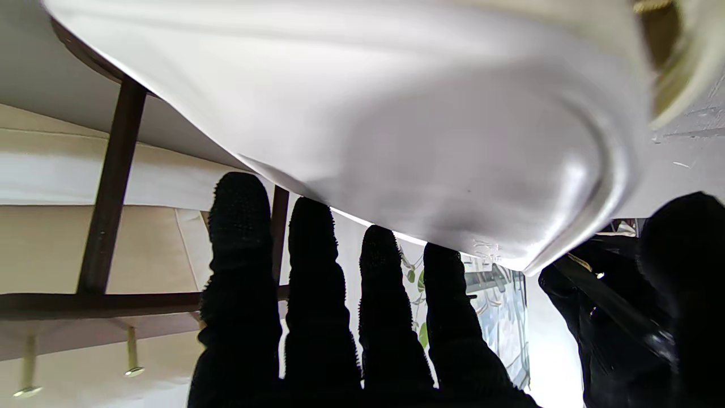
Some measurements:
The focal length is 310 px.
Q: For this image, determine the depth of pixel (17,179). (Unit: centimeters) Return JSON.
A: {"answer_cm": 29.7}
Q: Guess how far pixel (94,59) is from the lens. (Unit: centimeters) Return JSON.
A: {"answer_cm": 18.8}
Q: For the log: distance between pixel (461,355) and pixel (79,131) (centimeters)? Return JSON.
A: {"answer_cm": 42.6}
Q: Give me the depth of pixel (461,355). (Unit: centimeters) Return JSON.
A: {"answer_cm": 9.4}
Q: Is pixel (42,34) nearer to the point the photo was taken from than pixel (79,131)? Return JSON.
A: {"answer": true}
